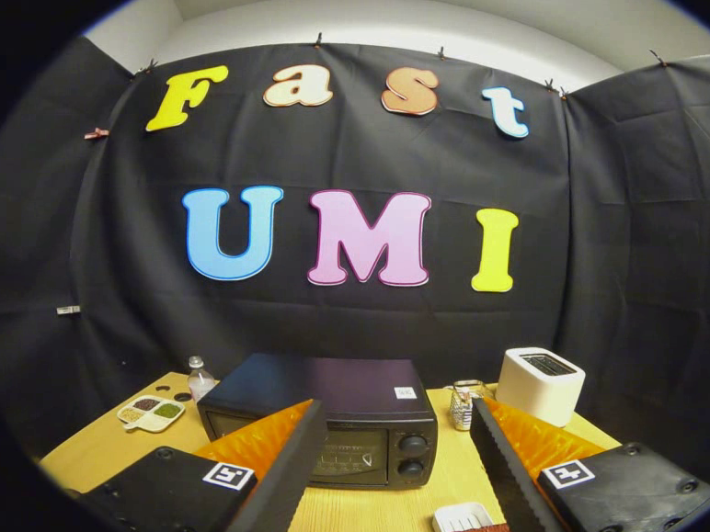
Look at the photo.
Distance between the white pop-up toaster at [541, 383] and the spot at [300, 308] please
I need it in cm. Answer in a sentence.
The distance of the white pop-up toaster at [541, 383] from the spot at [300, 308] is about 69.4 cm.
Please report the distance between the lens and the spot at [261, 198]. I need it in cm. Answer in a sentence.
Measured from the camera, the spot at [261, 198] is 89.0 cm away.
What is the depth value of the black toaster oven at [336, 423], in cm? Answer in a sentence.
The range from the camera to the black toaster oven at [336, 423] is 34.6 cm.
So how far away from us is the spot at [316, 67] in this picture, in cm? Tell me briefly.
The depth of the spot at [316, 67] is 88.7 cm.
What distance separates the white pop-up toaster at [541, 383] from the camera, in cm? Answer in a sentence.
From the viewpoint of this photo, the white pop-up toaster at [541, 383] is 45.9 cm away.
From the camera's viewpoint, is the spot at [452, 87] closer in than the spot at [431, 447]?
No.
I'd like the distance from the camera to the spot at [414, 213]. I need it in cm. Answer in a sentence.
From the viewpoint of this photo, the spot at [414, 213] is 93.1 cm away.
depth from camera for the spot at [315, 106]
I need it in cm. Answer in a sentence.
The distance between the lens and the spot at [315, 106] is 89.8 cm.
